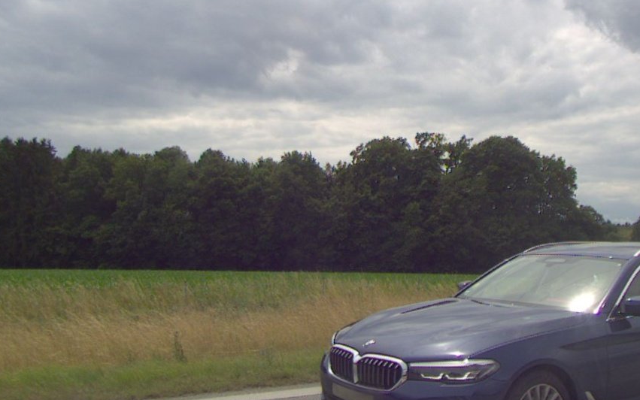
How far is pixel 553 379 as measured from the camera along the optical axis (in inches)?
202

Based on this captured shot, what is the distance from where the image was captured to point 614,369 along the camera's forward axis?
5.21m

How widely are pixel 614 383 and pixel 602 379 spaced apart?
0.09m

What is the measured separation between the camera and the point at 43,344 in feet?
32.9

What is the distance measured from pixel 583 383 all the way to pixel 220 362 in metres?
4.38

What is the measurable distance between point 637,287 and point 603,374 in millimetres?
2346

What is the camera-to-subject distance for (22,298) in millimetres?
19803

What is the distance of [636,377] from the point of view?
213 inches

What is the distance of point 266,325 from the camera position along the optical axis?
530 inches

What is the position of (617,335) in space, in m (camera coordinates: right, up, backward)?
(2.16, -0.95, -5.34)

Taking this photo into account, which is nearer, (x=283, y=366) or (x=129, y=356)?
(x=283, y=366)

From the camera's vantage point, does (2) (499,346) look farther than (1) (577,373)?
Yes

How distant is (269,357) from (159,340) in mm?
2354

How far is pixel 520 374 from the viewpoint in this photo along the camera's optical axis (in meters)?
5.33

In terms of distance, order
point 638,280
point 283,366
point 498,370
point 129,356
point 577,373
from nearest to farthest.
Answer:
point 577,373 → point 498,370 → point 638,280 → point 283,366 → point 129,356

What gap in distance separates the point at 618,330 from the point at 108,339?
735 centimetres

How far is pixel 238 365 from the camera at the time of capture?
26.5 feet

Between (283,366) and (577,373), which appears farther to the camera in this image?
(283,366)

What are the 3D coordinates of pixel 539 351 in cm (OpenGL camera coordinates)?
(164, -109, -547)

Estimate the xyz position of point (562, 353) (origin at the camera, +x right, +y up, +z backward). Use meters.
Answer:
(1.78, -1.08, -5.38)

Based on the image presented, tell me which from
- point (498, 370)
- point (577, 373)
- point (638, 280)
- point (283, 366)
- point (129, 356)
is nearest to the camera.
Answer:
point (577, 373)

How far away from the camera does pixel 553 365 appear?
5.19 meters

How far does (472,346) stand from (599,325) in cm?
94
